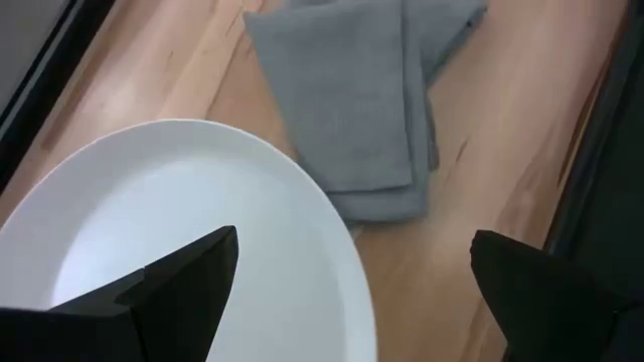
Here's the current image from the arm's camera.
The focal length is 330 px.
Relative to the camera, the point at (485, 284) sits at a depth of 96mm.
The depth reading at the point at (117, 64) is 281mm.
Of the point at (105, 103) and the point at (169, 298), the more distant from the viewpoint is the point at (105, 103).
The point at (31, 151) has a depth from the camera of 277mm.
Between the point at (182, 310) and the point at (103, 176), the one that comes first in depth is the point at (182, 310).
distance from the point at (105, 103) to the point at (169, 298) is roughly 274mm
